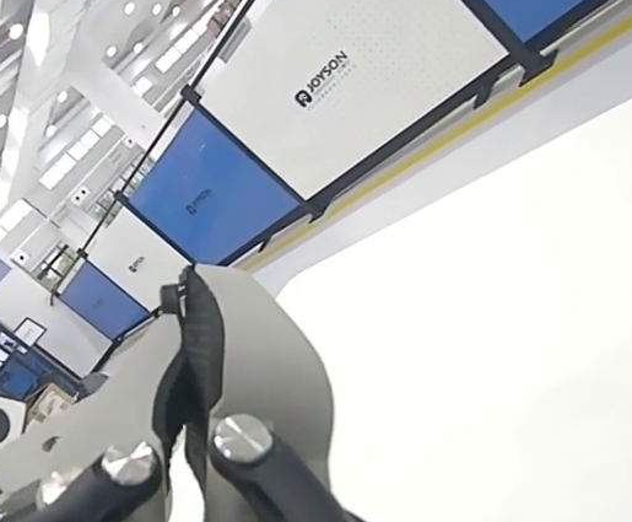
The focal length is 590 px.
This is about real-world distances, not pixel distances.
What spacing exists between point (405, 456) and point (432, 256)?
8.47 inches

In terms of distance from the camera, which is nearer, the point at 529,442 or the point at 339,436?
the point at 529,442

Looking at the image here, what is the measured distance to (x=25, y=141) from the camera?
6.60 meters

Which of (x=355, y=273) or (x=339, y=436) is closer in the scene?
(x=339, y=436)

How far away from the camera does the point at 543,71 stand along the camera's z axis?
235.2cm

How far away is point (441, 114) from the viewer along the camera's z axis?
2762 millimetres

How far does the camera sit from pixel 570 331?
0.34 m

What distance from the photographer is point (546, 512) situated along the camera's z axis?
26.0cm

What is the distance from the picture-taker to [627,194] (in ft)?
1.28

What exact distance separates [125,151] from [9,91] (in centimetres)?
168.8

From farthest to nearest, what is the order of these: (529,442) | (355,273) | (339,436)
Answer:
(355,273)
(339,436)
(529,442)

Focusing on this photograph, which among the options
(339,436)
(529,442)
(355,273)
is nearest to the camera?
(529,442)

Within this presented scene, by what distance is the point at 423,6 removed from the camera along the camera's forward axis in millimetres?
2442

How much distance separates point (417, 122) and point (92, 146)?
5.39m

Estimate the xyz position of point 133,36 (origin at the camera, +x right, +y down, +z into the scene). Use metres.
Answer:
(-2.352, -2.872, 7.077)

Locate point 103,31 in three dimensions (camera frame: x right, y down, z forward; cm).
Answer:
(-268.8, -290.3, 690.7)

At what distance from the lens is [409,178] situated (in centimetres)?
262.1

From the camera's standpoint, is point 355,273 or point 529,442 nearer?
point 529,442

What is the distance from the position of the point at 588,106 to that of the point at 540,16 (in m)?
0.59

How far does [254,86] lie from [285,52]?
282 mm

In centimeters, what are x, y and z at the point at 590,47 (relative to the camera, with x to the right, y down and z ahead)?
(87.3, -68.8, 215.9)

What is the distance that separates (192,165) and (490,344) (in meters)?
3.39

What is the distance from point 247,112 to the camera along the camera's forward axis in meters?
3.13
